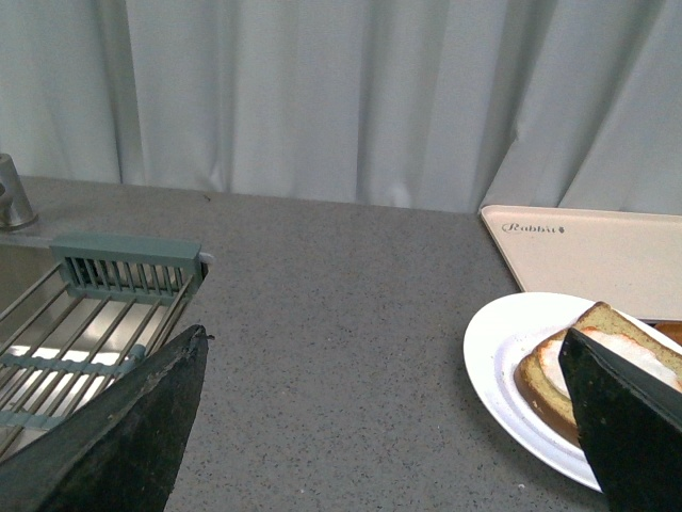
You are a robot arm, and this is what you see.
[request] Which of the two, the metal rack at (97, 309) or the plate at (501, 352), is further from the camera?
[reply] metal rack
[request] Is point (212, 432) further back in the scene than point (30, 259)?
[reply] No.
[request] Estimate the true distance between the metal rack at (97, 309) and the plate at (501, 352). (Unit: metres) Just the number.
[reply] 0.466
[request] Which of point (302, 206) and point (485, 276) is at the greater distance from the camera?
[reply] point (302, 206)
